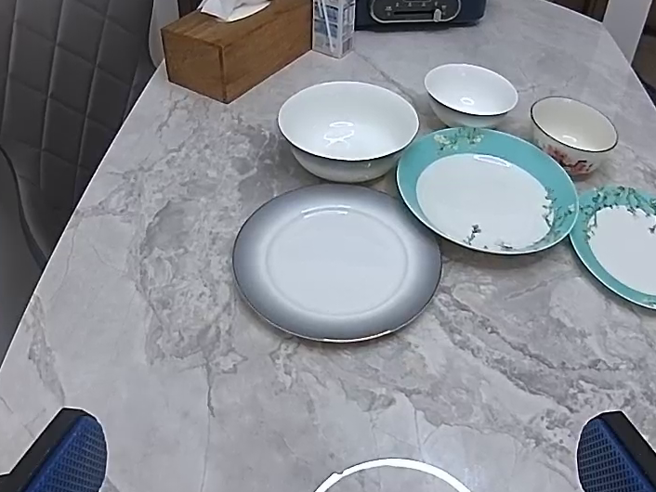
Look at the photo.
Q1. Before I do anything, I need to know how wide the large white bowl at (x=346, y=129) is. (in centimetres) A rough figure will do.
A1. 16 cm.

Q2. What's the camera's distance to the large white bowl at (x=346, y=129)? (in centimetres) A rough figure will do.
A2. 71 cm.

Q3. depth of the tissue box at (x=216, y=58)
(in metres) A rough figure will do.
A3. 0.70 m.

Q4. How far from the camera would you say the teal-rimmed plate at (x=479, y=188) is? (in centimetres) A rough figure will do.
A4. 66 cm.

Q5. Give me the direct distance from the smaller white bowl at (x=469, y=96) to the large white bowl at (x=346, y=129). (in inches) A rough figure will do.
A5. 7 in.

